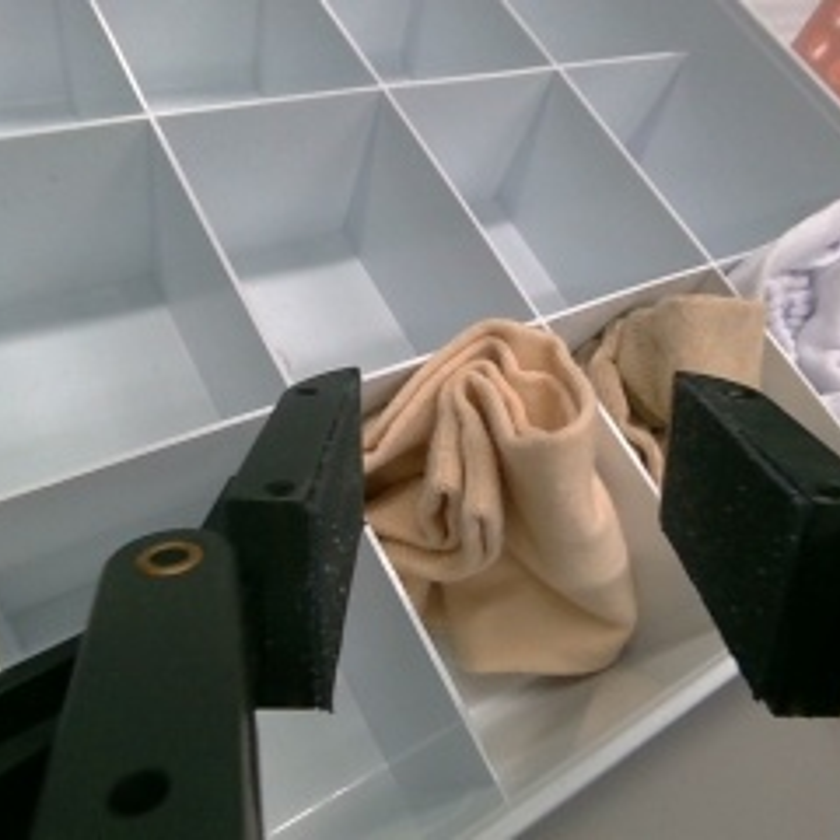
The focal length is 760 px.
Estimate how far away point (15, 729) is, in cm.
6.3
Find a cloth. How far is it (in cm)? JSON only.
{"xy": [488, 512], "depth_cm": 14.2}
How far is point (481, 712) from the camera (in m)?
0.181
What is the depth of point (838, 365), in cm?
20.4
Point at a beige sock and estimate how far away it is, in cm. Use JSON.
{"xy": [694, 334], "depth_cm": 18.1}
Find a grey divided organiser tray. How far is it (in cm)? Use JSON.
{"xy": [78, 215], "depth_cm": 18.3}
